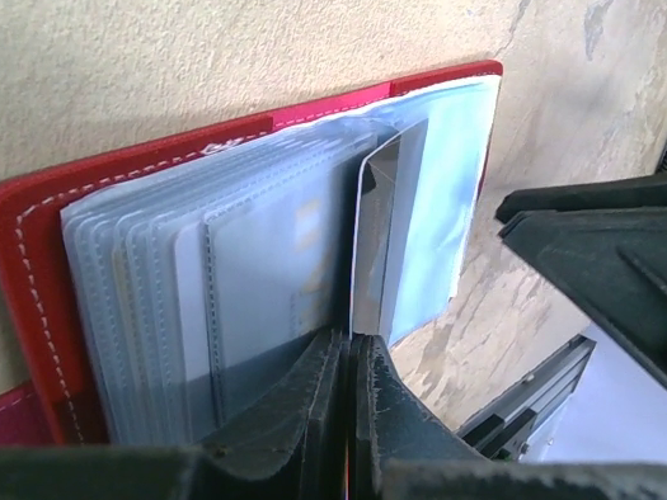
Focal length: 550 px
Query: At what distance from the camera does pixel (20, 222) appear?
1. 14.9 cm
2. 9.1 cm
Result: 2
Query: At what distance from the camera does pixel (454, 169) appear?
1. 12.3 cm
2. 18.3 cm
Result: 2
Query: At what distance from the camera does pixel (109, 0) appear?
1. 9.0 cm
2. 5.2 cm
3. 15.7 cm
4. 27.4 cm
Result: 1
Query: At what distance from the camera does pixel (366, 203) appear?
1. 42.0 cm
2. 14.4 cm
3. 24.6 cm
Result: 2
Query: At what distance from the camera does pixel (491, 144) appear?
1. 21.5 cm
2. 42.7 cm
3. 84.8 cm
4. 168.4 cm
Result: 1
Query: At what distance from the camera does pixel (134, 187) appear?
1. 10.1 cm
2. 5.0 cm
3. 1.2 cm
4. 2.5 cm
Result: 1
